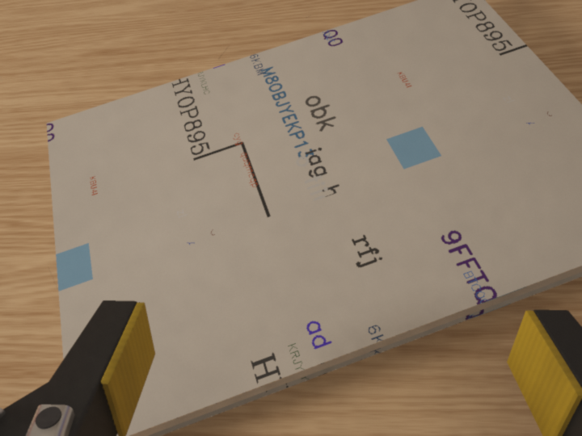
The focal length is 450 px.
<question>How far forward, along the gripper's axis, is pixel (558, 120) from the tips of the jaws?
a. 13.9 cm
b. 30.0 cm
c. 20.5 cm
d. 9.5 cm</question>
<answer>d. 9.5 cm</answer>
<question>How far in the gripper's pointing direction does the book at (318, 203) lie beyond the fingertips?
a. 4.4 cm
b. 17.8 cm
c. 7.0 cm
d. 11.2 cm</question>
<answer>c. 7.0 cm</answer>
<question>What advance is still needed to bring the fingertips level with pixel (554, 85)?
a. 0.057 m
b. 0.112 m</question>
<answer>b. 0.112 m</answer>
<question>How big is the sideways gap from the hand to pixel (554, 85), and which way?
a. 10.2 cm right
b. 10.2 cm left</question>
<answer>a. 10.2 cm right</answer>
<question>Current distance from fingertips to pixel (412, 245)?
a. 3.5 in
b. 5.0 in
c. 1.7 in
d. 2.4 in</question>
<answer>d. 2.4 in</answer>
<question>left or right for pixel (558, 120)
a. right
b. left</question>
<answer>a. right</answer>
